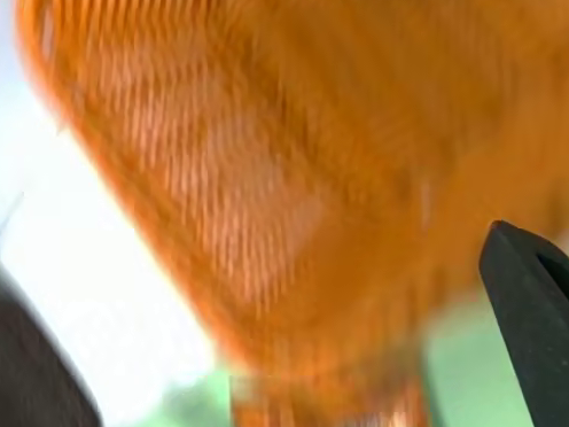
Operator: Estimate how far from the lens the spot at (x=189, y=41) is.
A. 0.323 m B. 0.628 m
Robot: A
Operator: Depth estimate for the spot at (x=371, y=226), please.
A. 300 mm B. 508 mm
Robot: A
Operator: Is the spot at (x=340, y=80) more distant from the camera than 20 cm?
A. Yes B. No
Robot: A
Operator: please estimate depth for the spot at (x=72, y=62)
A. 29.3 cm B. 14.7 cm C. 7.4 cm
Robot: A
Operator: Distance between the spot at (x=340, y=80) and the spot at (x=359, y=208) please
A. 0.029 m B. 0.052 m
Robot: B
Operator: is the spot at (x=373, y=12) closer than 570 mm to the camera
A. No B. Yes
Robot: B
